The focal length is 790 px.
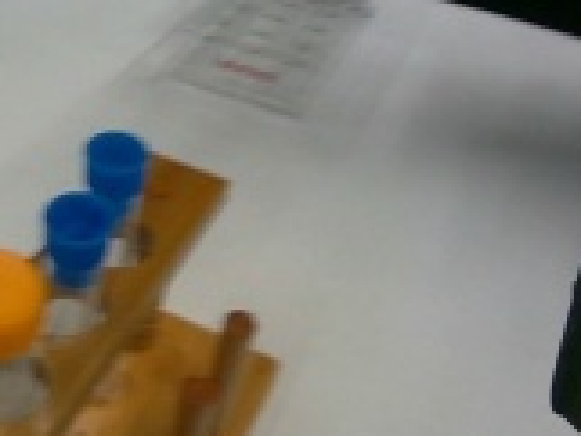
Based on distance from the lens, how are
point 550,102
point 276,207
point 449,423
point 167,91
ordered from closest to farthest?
1. point 449,423
2. point 276,207
3. point 167,91
4. point 550,102

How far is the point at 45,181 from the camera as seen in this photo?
36.5 centimetres

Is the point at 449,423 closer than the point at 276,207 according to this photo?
Yes

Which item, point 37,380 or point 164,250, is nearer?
point 37,380

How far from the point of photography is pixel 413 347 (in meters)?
0.34

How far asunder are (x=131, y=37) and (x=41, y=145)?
0.429 feet

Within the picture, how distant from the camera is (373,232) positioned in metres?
0.39

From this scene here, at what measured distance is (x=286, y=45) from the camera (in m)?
0.44

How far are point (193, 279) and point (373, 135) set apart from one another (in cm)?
16.2

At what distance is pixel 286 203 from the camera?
392 millimetres

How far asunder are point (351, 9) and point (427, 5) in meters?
0.07

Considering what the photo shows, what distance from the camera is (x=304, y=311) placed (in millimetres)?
338

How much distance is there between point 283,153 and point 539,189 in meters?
0.13

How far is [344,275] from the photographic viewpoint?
0.36m

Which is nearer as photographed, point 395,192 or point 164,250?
point 164,250

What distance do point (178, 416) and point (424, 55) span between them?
1.261ft

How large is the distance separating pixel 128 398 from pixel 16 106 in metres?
0.21

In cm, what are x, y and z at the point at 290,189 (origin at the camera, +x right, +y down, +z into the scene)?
(-0.2, -1.4, 40.1)

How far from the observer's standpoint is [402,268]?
37.2 centimetres

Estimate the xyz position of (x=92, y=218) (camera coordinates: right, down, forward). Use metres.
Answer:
(-0.045, 0.000, 0.175)

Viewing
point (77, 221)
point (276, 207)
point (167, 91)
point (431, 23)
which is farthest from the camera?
point (431, 23)

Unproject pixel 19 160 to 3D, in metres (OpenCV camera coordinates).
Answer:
(-0.134, -0.029, 0.374)

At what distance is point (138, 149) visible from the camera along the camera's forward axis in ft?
0.64
